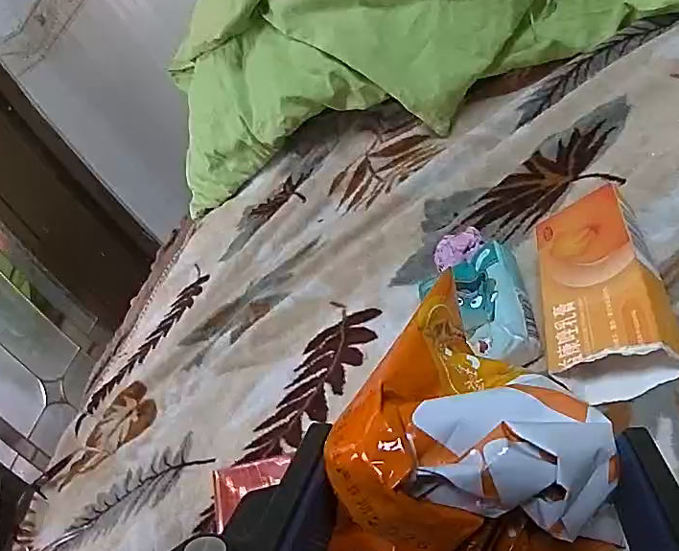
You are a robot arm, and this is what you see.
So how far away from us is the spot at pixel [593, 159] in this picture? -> Approximately 13.1 inches
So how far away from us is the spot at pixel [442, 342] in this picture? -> Approximately 5.1 inches
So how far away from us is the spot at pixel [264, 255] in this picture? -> Approximately 22.5 inches
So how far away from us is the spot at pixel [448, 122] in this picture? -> Approximately 20.0 inches
